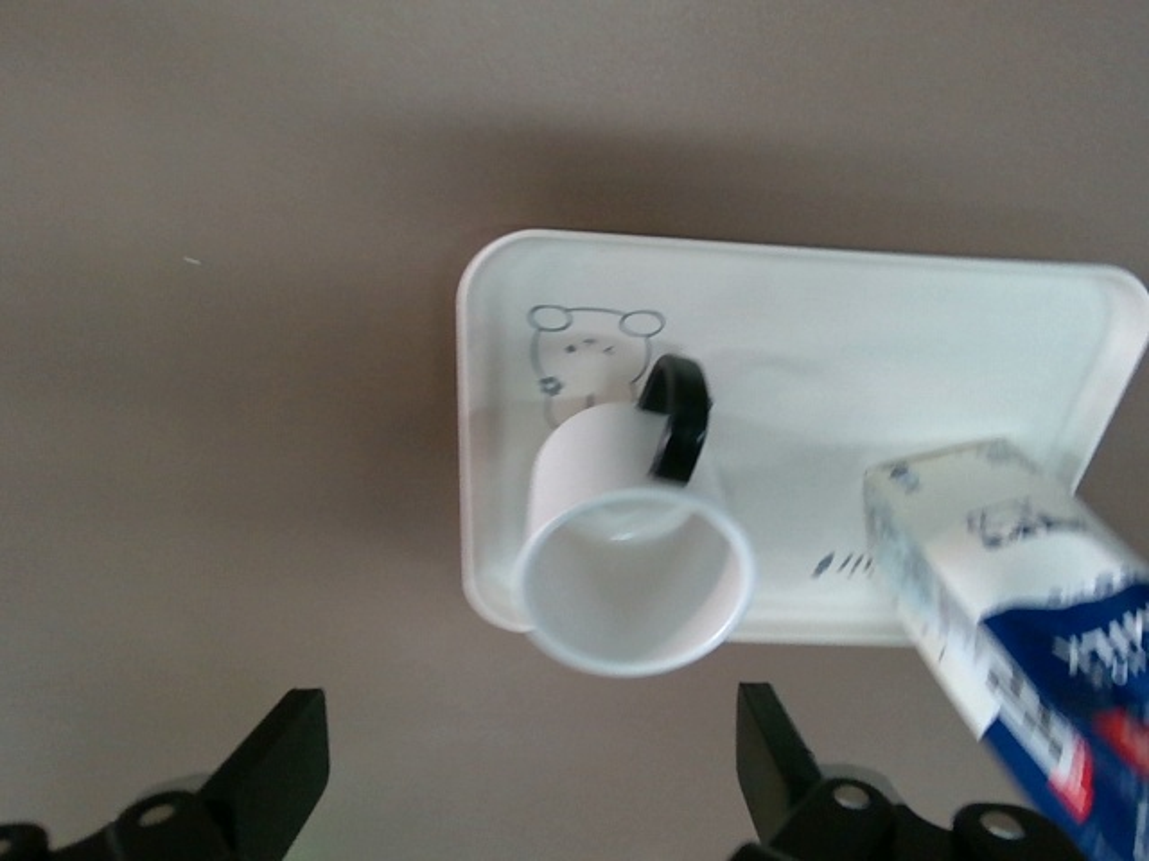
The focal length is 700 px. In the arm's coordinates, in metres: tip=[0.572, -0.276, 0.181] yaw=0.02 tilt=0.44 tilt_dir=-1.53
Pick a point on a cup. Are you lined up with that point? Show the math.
Cup: pixel (632, 547)
Where the gripper would land: (551, 375)
Offset right in the picture ≈ 0.039 m
Offset up in the picture ≈ -0.100 m
Picture right, in the arm's axes = (cos(yaw), sin(yaw)) = (cos(0.02), sin(0.02)) = (1.000, 0.020)
Picture up, in the arm's axes = (-sin(yaw), cos(yaw)) = (-0.020, 1.000)
Move = offset right × picture right + offset up × picture up = 0.039 × (1.000, 0.020) + (-0.100) × (-0.020, 1.000) = (0.041, -0.099) m
New position = tip + move = (0.572, -0.276) + (0.041, -0.099) = (0.613, -0.375) m
Distance to move = √(0.041² + (-0.099)²) = 0.107 m
Lined up (within 0.02 m)? 0.107 ≥ 0.02, so no
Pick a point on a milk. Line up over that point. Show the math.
Milk: pixel (1027, 619)
Where the gripper would land: (551, 375)
Offset right in the picture ≈ 0.172 m
Offset up in the picture ≈ -0.048 m
Picture right, in the arm's axes = (cos(yaw), sin(yaw)) = (cos(0.02), sin(0.02)) = (1.000, 0.020)
Picture up, in the arm's axes = (-sin(yaw), cos(yaw)) = (-0.020, 1.000)
Move = offset right × picture right + offset up × picture up = 0.172 × (1.000, 0.020) + (-0.048) × (-0.020, 1.000) = (0.173, -0.045) m
New position = tip + move = (0.572, -0.276) + (0.173, -0.045) = (0.745, -0.321) m
Distance to move = √(0.173² + (-0.045)²) = 0.179 m
Lined up before moving (within 0.02 m)? 0.179 ≥ 0.02, so no
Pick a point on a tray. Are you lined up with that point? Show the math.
Tray: pixel (844, 341)
Where the gripper would land: (551, 375)
Offset right in the picture ≈ 0.133 m
Offset up in the picture ≈ 0.014 m
Picture right, in the arm's axes = (cos(yaw), sin(yaw)) = (cos(0.02), sin(0.02)) = (1.000, 0.020)
Picture up, in the arm's axes = (-sin(yaw), cos(yaw)) = (-0.020, 1.000)
Move = offset right × picture right + offset up × picture up = 0.133 × (1.000, 0.020) + 0.014 × (-0.020, 1.000) = (0.133, 0.017) m
New position = tip + move = (0.572, -0.276) + (0.133, 0.017) = (0.705, -0.259) m
Distance to move = √(0.133² + 0.017²) = 0.134 m
Lined up (within 0.02 m)? 0.134 ≥ 0.02, so no
